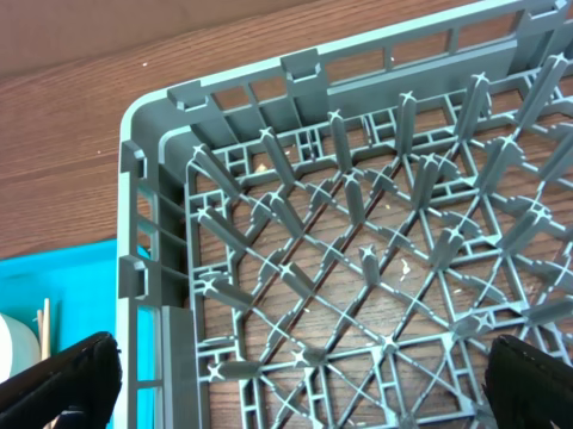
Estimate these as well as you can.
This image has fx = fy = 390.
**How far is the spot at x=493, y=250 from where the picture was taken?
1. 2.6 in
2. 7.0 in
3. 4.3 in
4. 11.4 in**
4.

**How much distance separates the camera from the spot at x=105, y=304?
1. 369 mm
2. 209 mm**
1.

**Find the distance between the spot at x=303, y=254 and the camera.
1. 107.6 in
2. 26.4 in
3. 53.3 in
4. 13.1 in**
4.

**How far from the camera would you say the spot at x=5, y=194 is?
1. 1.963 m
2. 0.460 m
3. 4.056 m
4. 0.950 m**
2.

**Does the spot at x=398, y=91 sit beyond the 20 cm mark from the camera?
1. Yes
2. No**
1.

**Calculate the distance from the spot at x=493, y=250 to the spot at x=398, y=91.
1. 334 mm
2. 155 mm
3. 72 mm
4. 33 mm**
2.

